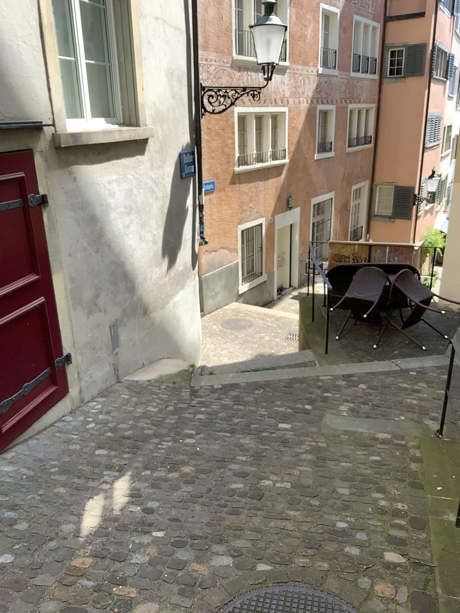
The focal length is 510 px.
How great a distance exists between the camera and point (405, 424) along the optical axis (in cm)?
422

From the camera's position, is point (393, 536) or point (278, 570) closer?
point (278, 570)

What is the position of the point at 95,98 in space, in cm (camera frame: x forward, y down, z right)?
(456, -183, -120)

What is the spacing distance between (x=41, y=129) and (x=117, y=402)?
2.32 meters

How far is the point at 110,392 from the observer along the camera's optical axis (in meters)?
4.75

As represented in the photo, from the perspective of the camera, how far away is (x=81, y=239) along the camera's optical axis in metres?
4.20

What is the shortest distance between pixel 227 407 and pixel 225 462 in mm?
1113

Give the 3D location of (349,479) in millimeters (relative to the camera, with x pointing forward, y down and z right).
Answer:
(3268, 1109, 756)

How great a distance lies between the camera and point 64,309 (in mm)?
4004

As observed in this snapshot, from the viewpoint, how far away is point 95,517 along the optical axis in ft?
9.26

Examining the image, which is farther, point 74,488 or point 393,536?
point 74,488

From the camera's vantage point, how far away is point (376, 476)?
10.8ft

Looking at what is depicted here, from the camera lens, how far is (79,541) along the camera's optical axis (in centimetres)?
261

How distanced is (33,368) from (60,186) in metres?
1.37

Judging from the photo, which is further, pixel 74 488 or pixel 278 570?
pixel 74 488

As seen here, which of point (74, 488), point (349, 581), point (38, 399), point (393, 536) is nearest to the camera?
point (349, 581)

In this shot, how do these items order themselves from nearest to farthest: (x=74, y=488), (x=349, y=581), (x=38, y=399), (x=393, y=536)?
(x=349, y=581)
(x=393, y=536)
(x=74, y=488)
(x=38, y=399)

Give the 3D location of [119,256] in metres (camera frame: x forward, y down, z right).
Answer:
(4.82, -0.45, -1.04)

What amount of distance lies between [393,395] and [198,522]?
9.19 feet

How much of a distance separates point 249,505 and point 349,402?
6.77 ft

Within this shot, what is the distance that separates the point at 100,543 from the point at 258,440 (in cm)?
155

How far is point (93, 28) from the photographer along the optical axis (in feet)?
14.8

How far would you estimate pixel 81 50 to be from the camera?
440cm
